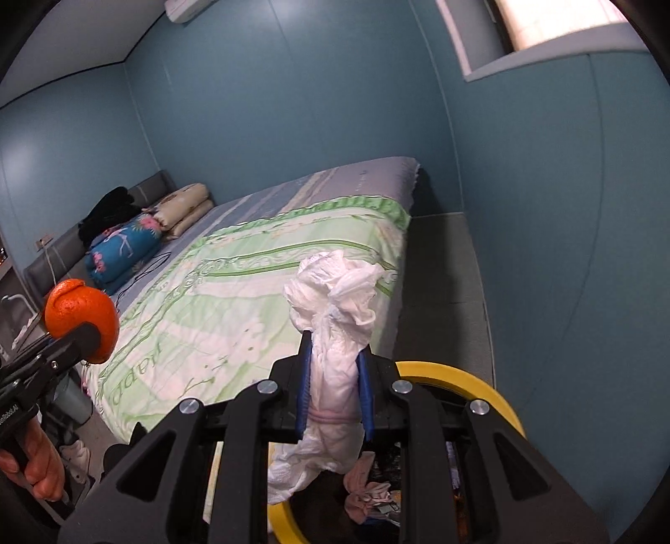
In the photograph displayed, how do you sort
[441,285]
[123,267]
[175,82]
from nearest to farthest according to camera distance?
[441,285], [123,267], [175,82]

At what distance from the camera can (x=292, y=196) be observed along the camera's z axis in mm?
1406

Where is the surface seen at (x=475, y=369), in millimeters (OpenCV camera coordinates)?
(480, 334, 739)

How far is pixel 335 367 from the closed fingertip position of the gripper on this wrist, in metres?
0.032

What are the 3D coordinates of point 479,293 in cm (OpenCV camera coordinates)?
(63.4, 9.7, 100.1)

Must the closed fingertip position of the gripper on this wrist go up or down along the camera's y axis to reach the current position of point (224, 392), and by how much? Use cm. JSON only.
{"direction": "down", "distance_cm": 15.7}

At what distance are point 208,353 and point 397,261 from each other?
496 millimetres

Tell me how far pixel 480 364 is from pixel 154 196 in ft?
9.341

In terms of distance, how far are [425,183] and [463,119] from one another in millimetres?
749

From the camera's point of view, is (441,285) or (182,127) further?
(182,127)

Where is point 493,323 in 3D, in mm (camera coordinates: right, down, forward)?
(571, 187, 786)

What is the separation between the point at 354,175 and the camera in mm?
1325

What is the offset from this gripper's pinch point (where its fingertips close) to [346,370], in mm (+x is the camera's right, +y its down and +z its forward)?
(3, 3, -32)

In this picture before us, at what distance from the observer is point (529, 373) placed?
36.3 cm

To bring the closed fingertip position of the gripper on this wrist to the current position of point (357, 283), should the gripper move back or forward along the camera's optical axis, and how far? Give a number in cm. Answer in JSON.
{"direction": "back", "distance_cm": 2.6}

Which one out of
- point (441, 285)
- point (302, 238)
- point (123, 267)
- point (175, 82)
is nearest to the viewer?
point (302, 238)

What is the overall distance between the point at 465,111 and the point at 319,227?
726mm

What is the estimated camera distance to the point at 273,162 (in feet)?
5.920

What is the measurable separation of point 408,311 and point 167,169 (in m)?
2.629

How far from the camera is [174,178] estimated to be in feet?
7.086

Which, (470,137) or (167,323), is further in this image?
(470,137)

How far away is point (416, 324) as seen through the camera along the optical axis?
100.3 cm

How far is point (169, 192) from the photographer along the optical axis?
2.191 m

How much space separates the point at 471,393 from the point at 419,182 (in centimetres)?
159.3

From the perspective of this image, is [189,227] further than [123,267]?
Yes

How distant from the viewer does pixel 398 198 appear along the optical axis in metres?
0.972

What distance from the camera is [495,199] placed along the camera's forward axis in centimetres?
63.0
